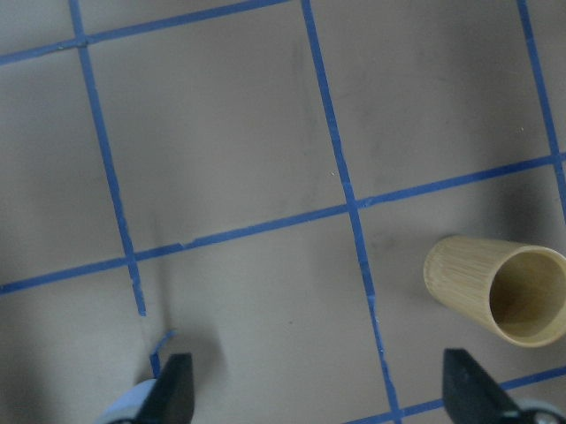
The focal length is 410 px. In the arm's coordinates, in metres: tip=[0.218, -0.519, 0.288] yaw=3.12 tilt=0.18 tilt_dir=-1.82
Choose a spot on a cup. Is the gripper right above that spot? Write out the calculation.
Cup: pixel (506, 284)
Where the gripper would land: (287, 281)
Gap right in the picture: about 0.221 m
Gap up in the picture: about -0.004 m
Picture right, in the arm's axes = (cos(yaw), sin(yaw)) = (cos(3.12), sin(3.12)) = (-1.000, 0.022)
Picture up, in the arm's axes = (-sin(yaw), cos(yaw)) = (-0.022, -1.000)
Move = gap right * picture right + gap up * picture up = 0.221 * (-1.000, 0.022) + (-0.004) * (-0.022, -1.000) = (-0.221, 0.009) m
New position = tip + move = (0.218, -0.519) + (-0.221, 0.009) = (-0.003, -0.510) m
Length of the move = sqrt((-0.221)^2 + 0.009^2) = 0.221 m
Lined up (within 0.02 m)? 0.221 >= 0.02, so no
